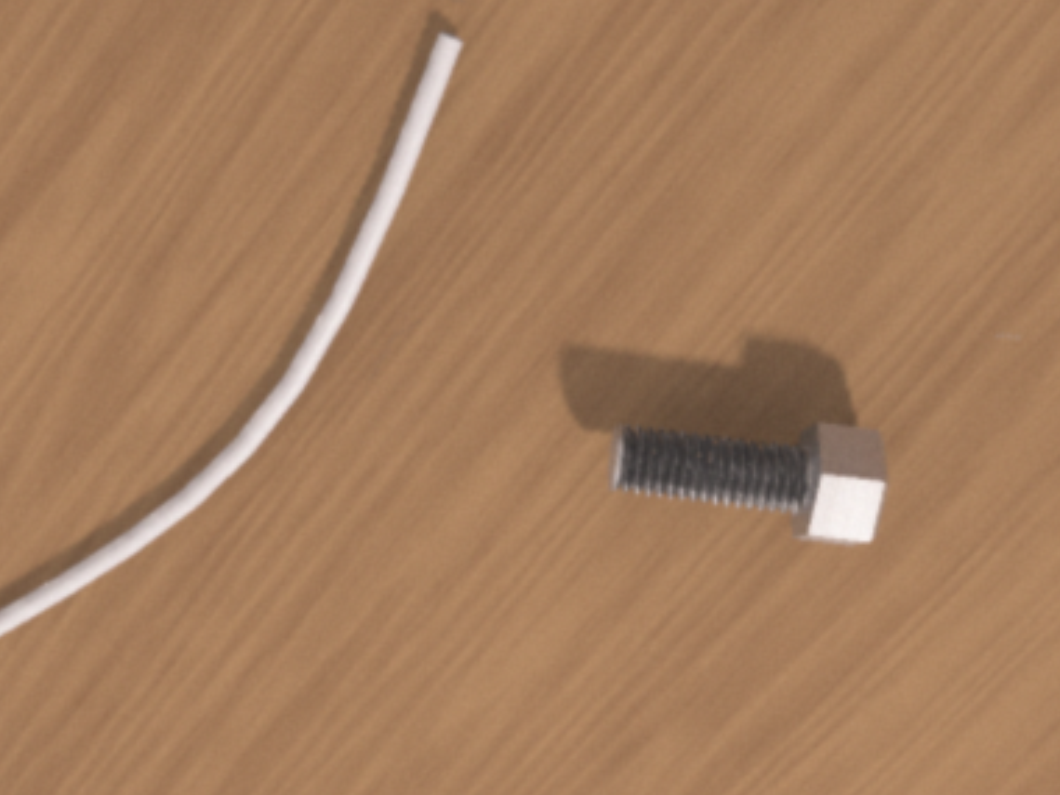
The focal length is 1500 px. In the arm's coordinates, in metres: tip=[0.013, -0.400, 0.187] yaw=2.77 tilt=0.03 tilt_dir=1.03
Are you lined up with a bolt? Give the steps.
Bolt: pixel (760, 472)
Where the gripper would land: (512, 314)
Offset right in the image ≈ 0.034 m
Offset up in the image ≈ -0.020 m
Image right, in the arm's axes = (cos(yaw), sin(yaw)) = (cos(2.77), sin(2.77)) = (-0.932, 0.363)
Image up, in the arm's axes = (-sin(yaw), cos(yaw)) = (-0.363, -0.932)
Move = offset right × image right + offset up × image up = 0.034 × (-0.932, 0.363) + (-0.020) × (-0.363, -0.932) = (-0.024, 0.031) m
New position = tip + move = (0.013, -0.400) + (-0.024, 0.031) = (-0.011, -0.369) m
Length of the move = √((-0.024)² + 0.031²) = 0.039 m
Lined up (within 0.02 m)? 0.039 ≥ 0.02, so no
